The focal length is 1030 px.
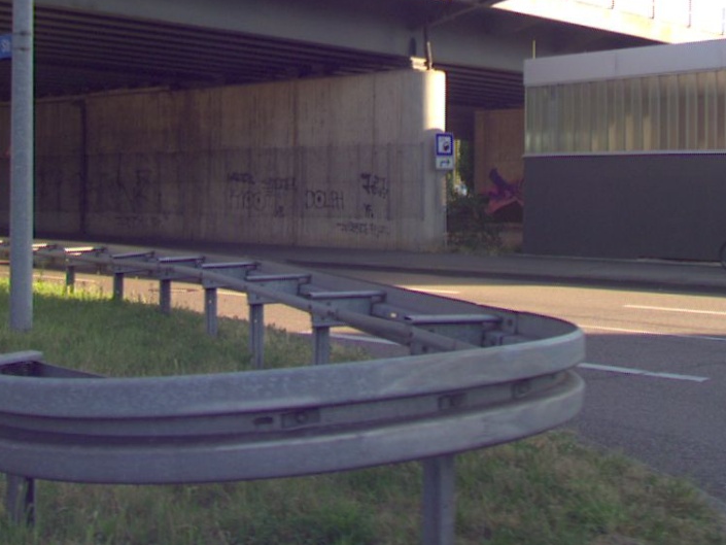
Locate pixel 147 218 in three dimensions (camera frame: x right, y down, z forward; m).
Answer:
(-7.11, -1.71, 33.35)

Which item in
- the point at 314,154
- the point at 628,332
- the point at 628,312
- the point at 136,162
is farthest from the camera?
the point at 136,162

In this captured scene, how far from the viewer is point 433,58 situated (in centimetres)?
2850

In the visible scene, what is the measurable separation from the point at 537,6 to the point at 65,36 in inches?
506

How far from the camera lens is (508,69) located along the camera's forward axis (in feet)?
102

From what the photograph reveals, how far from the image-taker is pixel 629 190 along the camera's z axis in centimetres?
2434

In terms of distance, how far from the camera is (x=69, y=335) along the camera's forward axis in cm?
817

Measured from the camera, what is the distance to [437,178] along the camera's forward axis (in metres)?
27.4

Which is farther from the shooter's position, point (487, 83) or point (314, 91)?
point (487, 83)

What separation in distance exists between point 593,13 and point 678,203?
8800 millimetres

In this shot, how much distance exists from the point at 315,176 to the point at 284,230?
188 centimetres

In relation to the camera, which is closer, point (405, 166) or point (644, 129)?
point (644, 129)

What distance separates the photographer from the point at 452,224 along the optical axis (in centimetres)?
2859

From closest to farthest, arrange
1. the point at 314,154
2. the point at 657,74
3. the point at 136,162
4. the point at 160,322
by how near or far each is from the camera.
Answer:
the point at 160,322 → the point at 657,74 → the point at 314,154 → the point at 136,162

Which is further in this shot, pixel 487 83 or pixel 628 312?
pixel 487 83

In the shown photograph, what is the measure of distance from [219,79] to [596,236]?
1314 cm

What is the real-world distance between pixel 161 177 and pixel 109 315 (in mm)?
24306

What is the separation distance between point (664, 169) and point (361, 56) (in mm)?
8683

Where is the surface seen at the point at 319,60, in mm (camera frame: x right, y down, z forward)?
(-1212, -5701, 27961)

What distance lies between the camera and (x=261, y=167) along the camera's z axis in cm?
3027

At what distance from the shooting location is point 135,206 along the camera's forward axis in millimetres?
33553

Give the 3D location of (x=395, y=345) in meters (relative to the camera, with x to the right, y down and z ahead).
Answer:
(0.33, 0.74, 10.88)

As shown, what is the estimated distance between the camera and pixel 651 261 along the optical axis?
24256mm
